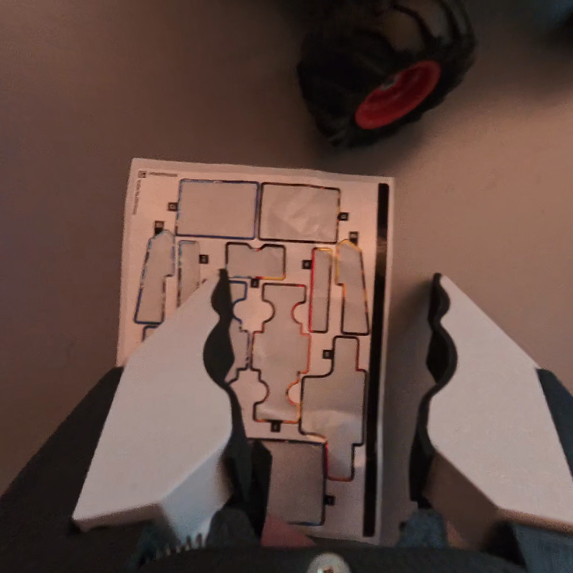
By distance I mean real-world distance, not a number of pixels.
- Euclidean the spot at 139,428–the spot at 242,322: 7.8 cm
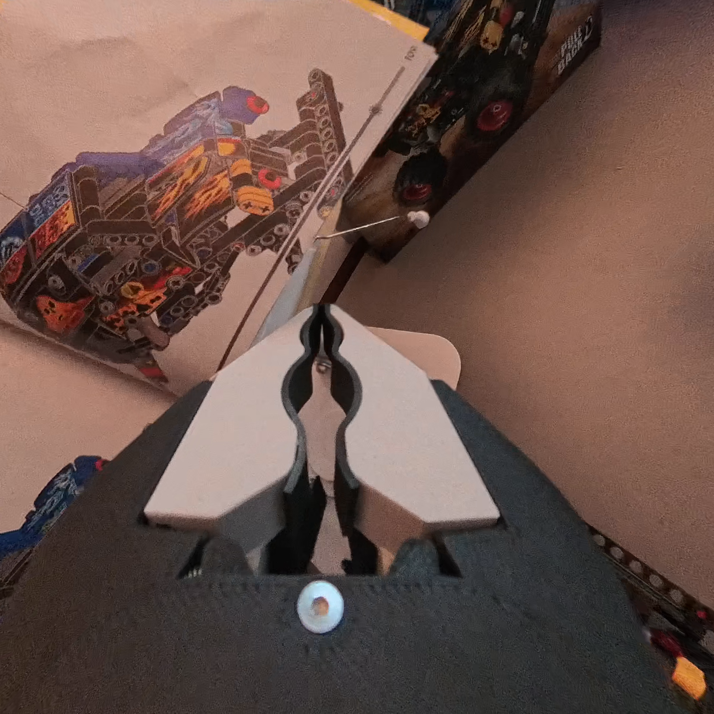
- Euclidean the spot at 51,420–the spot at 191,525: 12.1 cm
